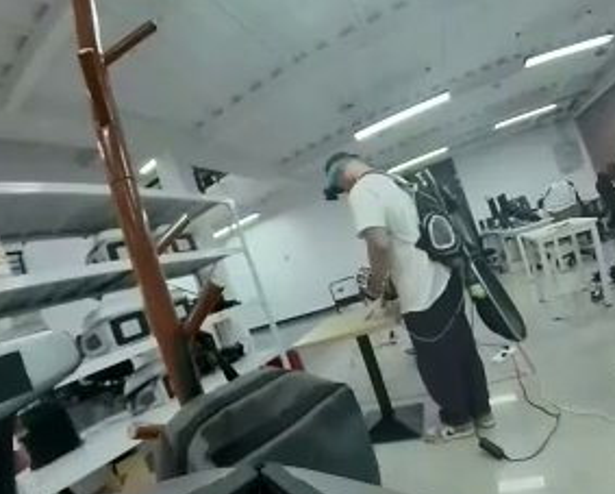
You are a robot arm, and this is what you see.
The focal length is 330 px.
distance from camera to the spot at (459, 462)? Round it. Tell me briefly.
Approximately 1.3 m.
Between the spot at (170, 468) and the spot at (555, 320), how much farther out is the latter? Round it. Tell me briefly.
The spot at (555, 320) is 2.4 m farther back.
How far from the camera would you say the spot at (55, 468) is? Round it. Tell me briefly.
0.9 m, roughly.
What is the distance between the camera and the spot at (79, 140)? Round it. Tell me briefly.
2.1 m or so.
